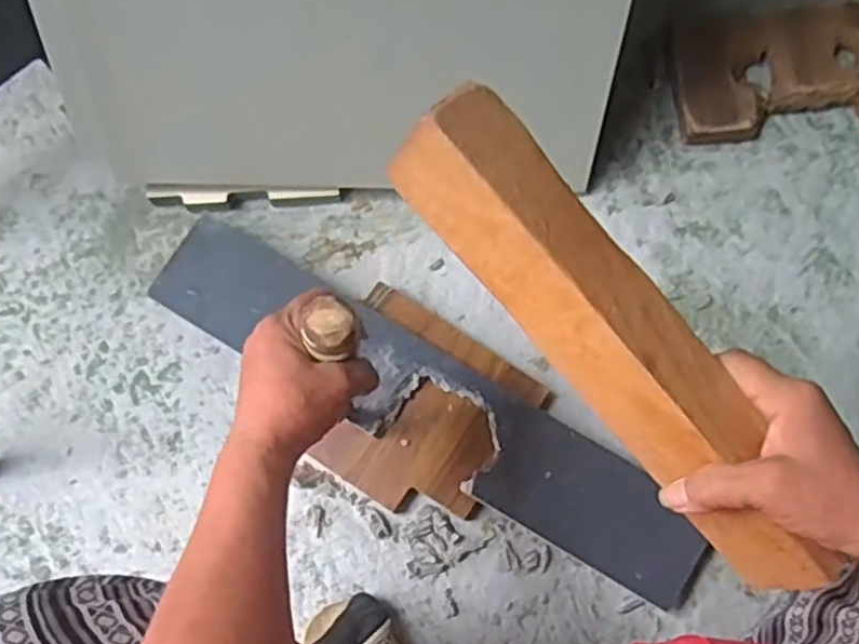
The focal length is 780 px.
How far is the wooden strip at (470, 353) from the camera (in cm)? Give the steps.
Edge pixels: (371, 290), (552, 401)
Actual size ≈ 19.4 cm
Size in the image = √((552 - 371)² + (401 - 290)²) = 212 px
Depth = focal length × actual size / size in the image = 780 × 19.4 / 212 = 71.4 cm
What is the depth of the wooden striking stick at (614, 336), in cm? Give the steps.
Edge pixels: (425, 115), (832, 582)
Actual size ≈ 31.9 cm
Size in the image = √((832 - 425)² + (582 - 115)²) = 619 px
Depth = focal length × actual size / size in the image = 780 × 31.9 / 619 = 40.2 cm
